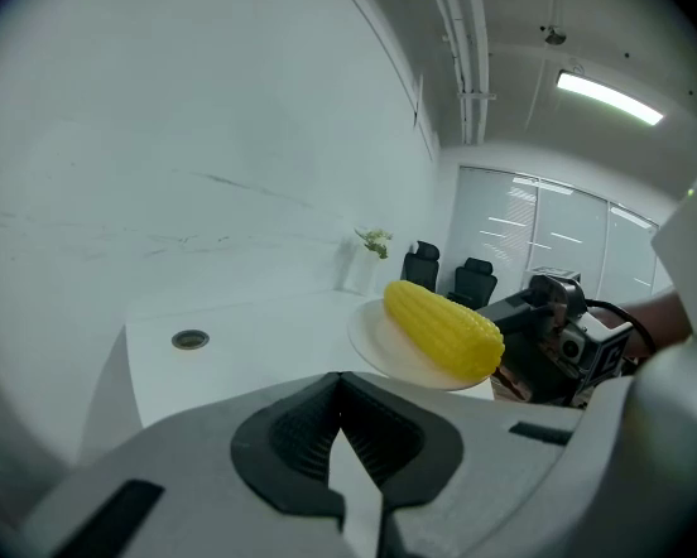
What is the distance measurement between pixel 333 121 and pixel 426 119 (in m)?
1.687

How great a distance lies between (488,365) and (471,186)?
3.067 meters

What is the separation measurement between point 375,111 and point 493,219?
2.307 metres

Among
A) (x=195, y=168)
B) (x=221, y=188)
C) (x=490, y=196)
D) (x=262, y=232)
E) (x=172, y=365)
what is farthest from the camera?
(x=490, y=196)

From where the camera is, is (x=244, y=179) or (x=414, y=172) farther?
(x=414, y=172)

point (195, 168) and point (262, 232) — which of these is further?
point (262, 232)

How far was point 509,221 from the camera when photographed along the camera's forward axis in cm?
210.7

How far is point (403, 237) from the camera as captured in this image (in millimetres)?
1618

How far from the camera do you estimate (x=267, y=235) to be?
0.506 metres

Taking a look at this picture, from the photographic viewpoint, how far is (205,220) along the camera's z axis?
351mm

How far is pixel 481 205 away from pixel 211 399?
3131 mm

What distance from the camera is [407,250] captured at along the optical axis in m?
1.839

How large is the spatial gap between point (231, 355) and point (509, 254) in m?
3.034

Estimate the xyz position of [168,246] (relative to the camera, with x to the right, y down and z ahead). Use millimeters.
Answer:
(-369, -69, 297)

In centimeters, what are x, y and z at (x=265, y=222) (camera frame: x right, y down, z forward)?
(-22.9, -15.8, 49.2)

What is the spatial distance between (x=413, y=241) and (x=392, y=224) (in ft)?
2.453

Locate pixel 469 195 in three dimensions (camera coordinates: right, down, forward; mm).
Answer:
(1704, -1179, 2343)

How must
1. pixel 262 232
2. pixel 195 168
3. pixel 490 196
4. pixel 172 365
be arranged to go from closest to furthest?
1. pixel 172 365
2. pixel 195 168
3. pixel 262 232
4. pixel 490 196

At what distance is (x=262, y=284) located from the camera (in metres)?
0.535

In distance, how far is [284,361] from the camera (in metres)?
0.312

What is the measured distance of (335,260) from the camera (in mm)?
829

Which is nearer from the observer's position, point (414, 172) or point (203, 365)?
point (203, 365)

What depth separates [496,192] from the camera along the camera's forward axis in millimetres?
2149
